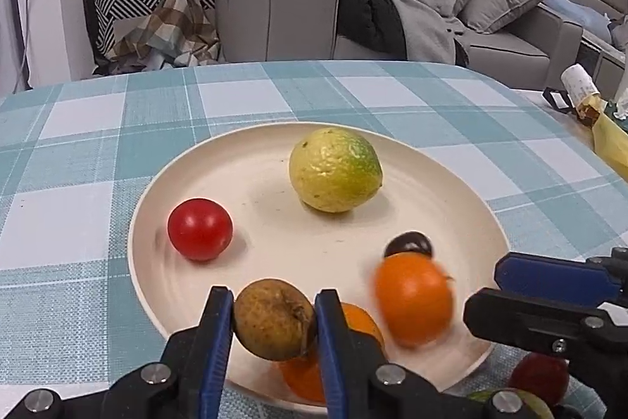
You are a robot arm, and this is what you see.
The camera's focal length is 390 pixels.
The plate at (300, 245) stays where it is. Does the tomato at (197, 225) need to be moved left or right to reach it?
(A) left (B) right
=> B
Versus the brown fruit at (275, 320), is the tomato at (197, 225) closer or farther in camera depth?
(A) closer (B) farther
=> B
Compared with the plate at (300, 245), is the brown fruit at (275, 320) farther from the camera or closer to it?
(A) farther (B) closer
=> B
